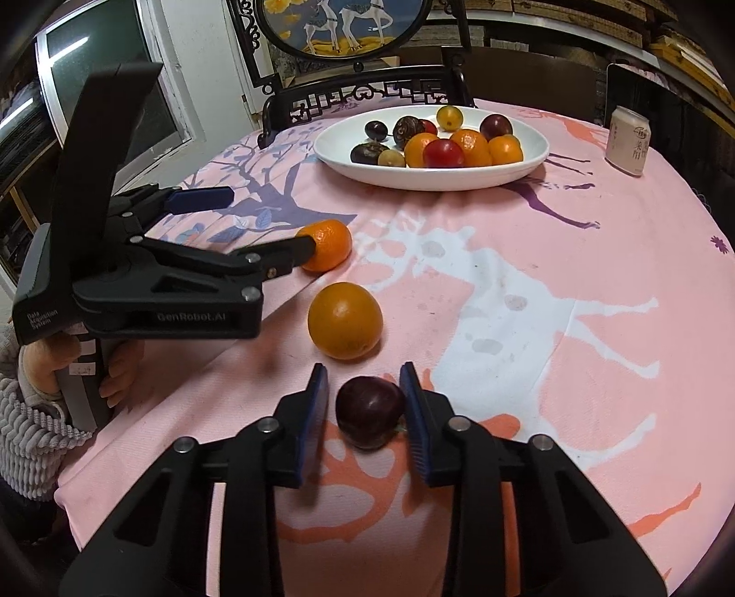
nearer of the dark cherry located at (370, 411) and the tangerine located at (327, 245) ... the dark cherry
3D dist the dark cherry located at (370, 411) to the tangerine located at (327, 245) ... 10.5 cm
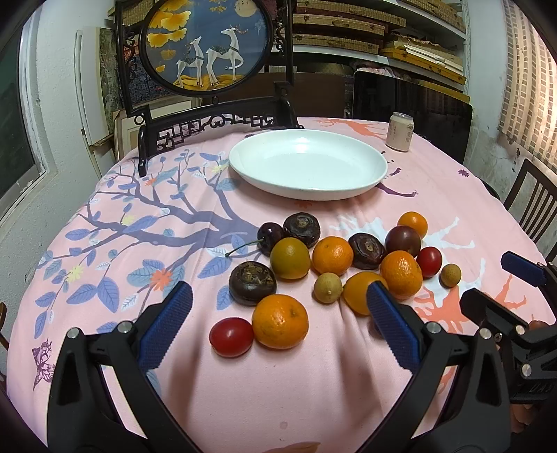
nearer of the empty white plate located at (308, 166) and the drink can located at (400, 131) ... the empty white plate
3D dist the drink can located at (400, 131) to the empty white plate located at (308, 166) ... 27.4 cm
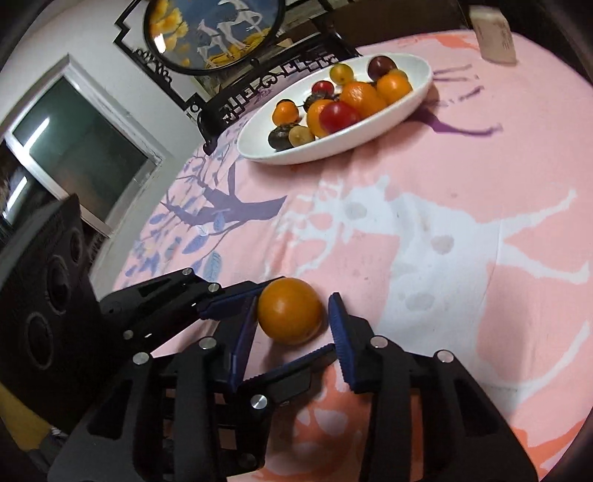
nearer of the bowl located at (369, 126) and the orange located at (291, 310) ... the orange
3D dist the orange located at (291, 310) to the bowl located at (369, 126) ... 13.6 cm
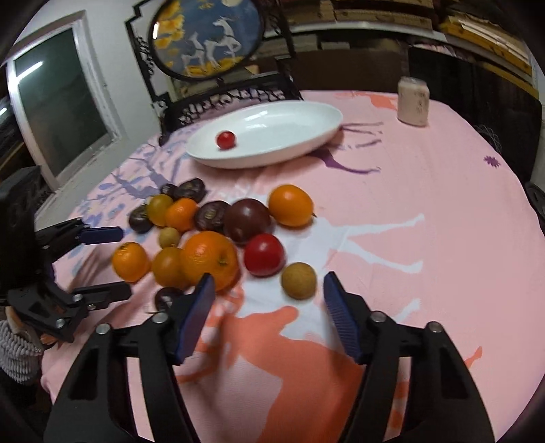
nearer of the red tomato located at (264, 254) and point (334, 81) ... the red tomato located at (264, 254)
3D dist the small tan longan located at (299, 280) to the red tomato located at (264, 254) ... 3.0 cm
